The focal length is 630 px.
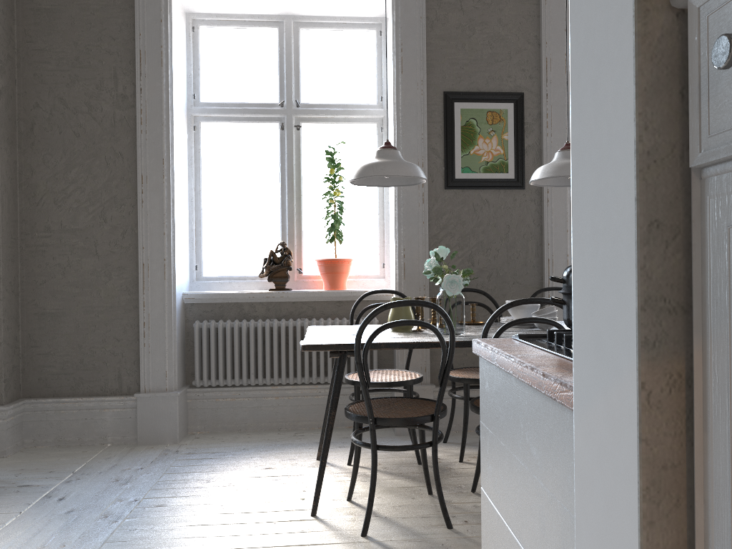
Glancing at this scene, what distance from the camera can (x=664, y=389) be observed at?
0.62 meters

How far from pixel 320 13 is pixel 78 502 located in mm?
3254

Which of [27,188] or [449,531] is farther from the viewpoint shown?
[27,188]

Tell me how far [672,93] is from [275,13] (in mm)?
4092

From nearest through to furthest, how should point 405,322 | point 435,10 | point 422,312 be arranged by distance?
point 405,322
point 422,312
point 435,10

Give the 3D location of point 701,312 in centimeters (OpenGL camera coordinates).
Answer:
(29, -3, -59)

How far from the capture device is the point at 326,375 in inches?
164

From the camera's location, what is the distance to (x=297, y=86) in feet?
14.2

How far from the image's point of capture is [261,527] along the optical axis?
2550mm

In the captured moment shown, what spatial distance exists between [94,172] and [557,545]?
12.0 feet

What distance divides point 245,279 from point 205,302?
33 centimetres

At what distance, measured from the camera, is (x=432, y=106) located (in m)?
4.01

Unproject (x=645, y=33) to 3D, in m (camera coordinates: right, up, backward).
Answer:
(0.25, 0.23, -0.61)

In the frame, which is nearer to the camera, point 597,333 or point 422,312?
point 597,333

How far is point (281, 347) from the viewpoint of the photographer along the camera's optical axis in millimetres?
4040

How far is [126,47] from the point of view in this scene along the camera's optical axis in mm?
3836

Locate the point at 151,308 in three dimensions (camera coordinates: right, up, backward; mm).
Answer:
(-1464, -205, -3827)

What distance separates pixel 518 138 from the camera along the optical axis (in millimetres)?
4038

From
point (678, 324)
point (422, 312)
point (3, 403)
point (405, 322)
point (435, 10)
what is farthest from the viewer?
point (435, 10)

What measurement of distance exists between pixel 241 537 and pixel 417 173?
5.61 ft

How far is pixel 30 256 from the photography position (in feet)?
12.4

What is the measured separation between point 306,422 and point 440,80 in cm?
236

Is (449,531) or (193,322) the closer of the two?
(449,531)
